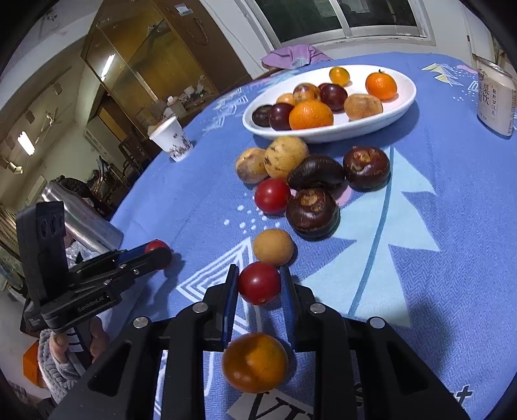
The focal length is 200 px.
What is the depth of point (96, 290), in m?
0.100
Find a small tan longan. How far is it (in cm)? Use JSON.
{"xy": [273, 247], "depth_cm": 13.3}
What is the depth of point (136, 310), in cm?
18.7
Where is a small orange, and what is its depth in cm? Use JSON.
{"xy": [254, 362], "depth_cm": 8.2}
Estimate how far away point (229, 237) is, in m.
0.190
